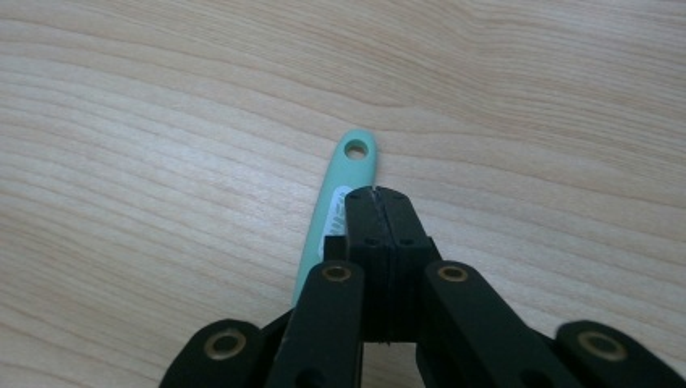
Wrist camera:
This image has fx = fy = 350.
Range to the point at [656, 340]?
approx. 106mm

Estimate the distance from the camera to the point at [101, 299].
approx. 115mm

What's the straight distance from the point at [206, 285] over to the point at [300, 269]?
approx. 33mm

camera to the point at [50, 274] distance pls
approx. 118mm

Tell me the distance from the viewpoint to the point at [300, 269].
approx. 109mm

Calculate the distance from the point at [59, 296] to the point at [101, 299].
approx. 15mm

